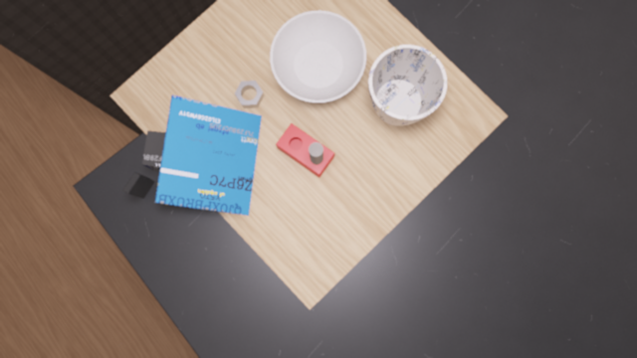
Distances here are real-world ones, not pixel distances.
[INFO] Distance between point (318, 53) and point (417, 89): 13.9 cm
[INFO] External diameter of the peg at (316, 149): 1.7 cm
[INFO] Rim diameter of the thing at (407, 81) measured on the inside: 8.4 cm
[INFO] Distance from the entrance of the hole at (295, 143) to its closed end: 1.2 cm
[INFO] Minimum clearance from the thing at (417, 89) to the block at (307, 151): 7.3 cm
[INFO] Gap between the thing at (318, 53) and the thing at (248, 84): 2.7 cm
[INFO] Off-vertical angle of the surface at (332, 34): 47 deg
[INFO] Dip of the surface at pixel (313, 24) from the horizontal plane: 52 deg
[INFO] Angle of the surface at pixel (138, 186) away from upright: 1 deg
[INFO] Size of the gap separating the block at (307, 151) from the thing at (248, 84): 5.4 cm
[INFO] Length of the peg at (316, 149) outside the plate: 5.6 cm
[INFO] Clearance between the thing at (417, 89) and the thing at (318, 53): 1.6 cm
